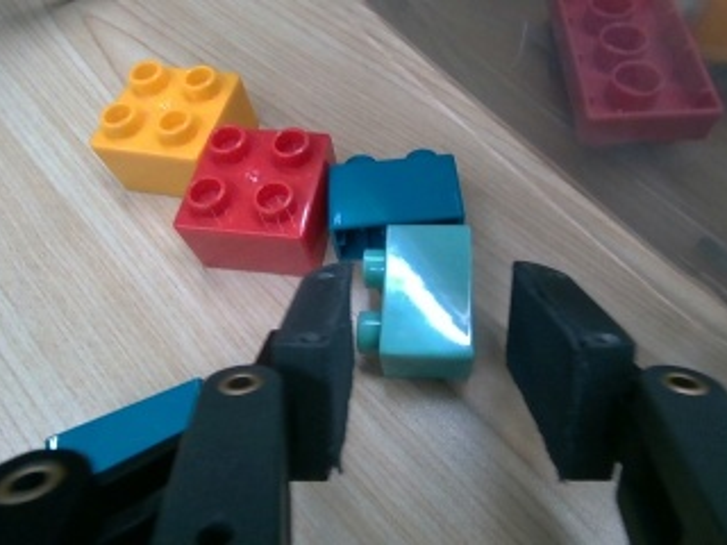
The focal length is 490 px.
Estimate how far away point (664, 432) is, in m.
0.057
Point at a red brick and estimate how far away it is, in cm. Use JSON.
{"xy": [253, 196], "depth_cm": 11.2}
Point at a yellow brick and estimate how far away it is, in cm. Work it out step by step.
Pixel: (176, 107)
Edge pixels: (114, 171), (221, 70)
Size in pixels = √((221 − 114)² + (171 − 70)²) = 147 px
Actual size ≈ 4.0 cm
Distance = focal length × actual size ÷ size in pixels = 490 × 4.0 ÷ 147 = 13.3 cm
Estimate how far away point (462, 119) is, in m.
0.147
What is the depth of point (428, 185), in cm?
11.8
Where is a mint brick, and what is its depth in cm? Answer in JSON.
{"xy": [428, 298], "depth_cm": 9.0}
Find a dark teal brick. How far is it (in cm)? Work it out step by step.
Pixel: (394, 194)
Edge pixels: (330, 212), (458, 188)
Size in pixels = √((458 − 330)² + (212 − 188)²) = 130 px
Actual size ≈ 3.0 cm
Distance = focal length × actual size ÷ size in pixels = 490 × 3.0 ÷ 130 = 11.3 cm
